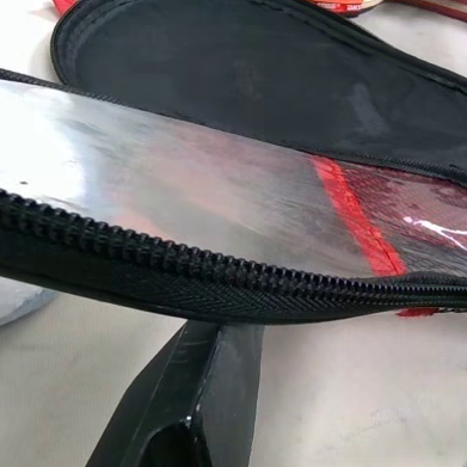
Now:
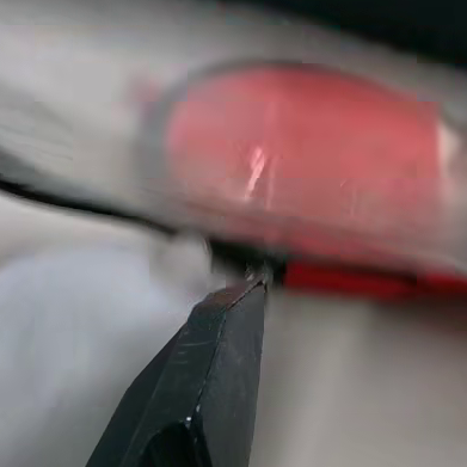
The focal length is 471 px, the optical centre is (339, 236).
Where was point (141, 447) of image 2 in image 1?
on the gripper
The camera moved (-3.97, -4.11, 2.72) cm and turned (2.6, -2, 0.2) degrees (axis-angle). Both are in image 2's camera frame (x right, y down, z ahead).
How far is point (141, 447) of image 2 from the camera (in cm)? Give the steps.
Match in image 1: it moves with the camera, so can't triangulate
Depth by eye ~ 5.7 cm
